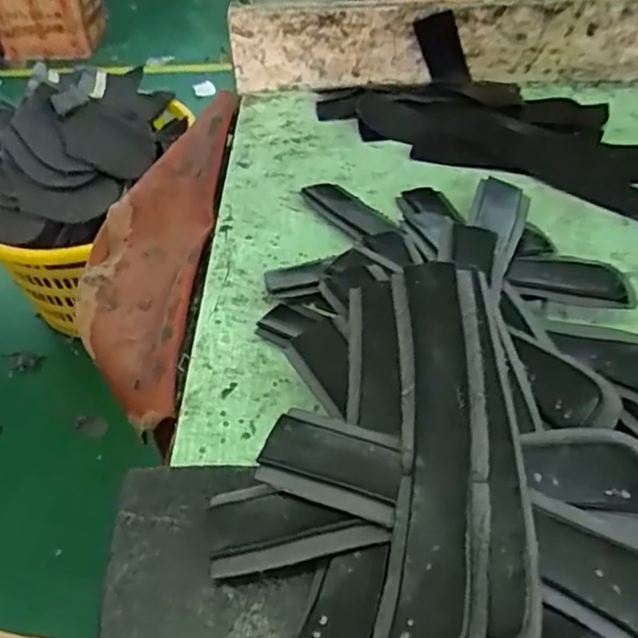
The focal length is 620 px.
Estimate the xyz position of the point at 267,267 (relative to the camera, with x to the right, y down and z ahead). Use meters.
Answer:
(-0.034, -0.033, 0.405)

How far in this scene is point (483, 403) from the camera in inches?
9.90

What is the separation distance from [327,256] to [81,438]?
92.7cm

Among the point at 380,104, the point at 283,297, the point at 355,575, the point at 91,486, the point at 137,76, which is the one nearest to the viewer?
the point at 355,575

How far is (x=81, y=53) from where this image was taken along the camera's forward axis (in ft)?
7.67

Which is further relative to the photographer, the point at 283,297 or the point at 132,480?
the point at 283,297

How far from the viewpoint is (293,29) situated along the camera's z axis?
52.9cm

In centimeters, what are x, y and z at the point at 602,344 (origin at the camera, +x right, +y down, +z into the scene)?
(13.8, 1.3, 30.7)

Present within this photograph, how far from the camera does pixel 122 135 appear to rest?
1252 mm

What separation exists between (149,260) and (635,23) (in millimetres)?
425

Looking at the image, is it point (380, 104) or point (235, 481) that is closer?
point (235, 481)

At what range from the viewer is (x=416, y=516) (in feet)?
0.75

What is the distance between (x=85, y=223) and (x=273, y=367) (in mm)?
921

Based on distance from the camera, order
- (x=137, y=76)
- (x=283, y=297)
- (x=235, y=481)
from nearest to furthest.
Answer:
(x=235, y=481), (x=283, y=297), (x=137, y=76)

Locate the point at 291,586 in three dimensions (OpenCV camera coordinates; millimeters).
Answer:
(-11, 105, 243)

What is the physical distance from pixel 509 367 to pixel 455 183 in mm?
211

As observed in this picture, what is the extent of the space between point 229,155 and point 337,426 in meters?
0.31

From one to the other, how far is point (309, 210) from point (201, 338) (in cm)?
13.4

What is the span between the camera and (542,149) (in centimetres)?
46.8

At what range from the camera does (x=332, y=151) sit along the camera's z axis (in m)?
0.49

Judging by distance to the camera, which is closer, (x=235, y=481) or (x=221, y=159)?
(x=235, y=481)

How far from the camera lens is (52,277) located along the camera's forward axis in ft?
3.79

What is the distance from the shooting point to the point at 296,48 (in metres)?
0.54
